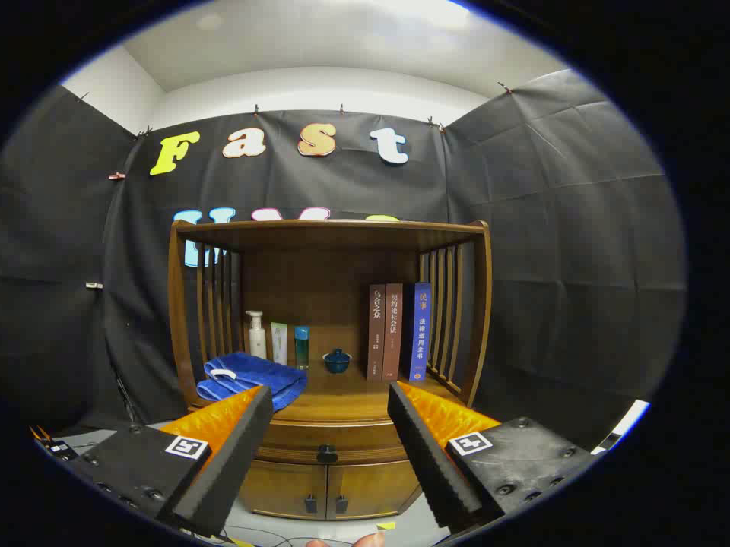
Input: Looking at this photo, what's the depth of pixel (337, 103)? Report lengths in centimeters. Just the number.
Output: 122.2
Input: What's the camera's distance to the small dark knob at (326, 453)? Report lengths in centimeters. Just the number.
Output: 32.0
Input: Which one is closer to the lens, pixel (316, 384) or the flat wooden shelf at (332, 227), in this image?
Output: flat wooden shelf at (332, 227)
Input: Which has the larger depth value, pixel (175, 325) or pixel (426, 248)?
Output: pixel (426, 248)
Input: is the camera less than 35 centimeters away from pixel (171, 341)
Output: No.
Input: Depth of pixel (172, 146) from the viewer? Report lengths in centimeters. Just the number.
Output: 92.3
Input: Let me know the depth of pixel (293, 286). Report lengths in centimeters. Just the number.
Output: 68.2
